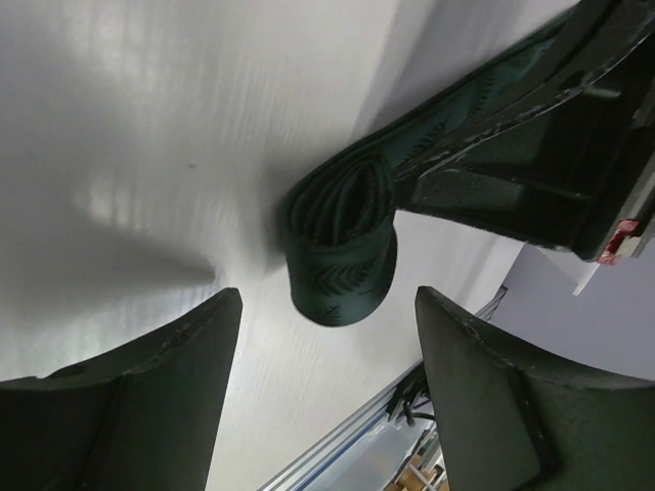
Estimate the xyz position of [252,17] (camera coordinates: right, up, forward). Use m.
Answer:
(-0.020, 0.058, 0.101)

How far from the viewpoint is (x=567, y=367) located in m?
0.074

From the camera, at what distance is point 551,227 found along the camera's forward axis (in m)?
0.157

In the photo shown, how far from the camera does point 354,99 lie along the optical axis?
0.150m

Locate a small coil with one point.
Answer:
[343, 246]

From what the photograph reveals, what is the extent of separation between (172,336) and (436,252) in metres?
0.264

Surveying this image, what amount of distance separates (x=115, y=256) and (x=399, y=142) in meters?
0.121

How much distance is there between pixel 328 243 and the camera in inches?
5.62

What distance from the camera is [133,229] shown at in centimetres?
10.7

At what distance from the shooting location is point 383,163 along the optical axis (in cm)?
15.5

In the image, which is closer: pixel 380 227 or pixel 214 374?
pixel 214 374

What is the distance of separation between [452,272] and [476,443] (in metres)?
0.326

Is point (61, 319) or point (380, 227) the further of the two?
point (380, 227)

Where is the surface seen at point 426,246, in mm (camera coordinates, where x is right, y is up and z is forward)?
(73, -2, 301)

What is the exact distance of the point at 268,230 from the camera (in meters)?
0.151

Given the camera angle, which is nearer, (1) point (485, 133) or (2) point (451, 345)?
(2) point (451, 345)

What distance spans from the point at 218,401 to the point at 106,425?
6.3 centimetres

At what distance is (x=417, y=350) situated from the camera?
457 mm
